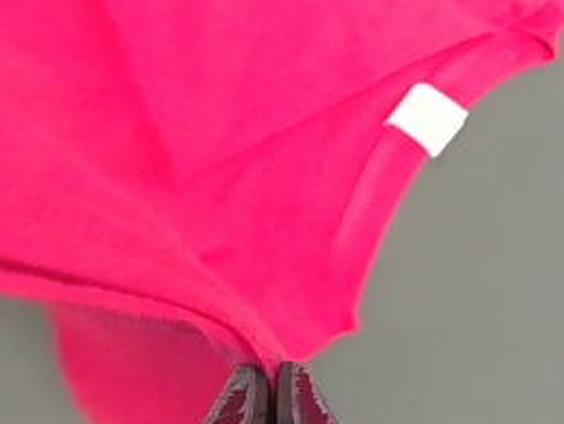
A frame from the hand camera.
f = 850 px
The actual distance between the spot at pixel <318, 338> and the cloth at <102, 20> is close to 15.9 centimetres.
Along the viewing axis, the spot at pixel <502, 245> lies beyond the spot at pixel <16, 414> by 10.7 centimetres.
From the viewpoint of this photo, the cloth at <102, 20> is 34.0 centimetres away.
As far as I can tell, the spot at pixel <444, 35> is 40.6 centimetres from the camera.
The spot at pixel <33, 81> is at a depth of 32.8 centimetres.
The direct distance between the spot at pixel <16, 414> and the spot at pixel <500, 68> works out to 27.9 centimetres.
